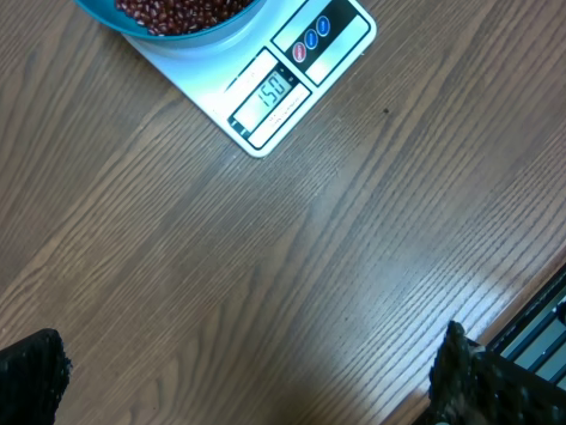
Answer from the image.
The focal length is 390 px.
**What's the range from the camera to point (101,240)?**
Around 34.7 centimeters

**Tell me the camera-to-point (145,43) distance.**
Around 31.7 centimeters

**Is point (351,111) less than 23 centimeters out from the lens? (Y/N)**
N

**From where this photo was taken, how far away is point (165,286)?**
Around 35.1 centimeters

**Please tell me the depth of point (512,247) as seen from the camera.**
Around 36.0 centimeters

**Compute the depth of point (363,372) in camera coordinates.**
Around 36.1 centimeters

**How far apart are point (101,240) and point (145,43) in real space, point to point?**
Around 17.7 centimeters

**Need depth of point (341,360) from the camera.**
Around 36.0 centimeters

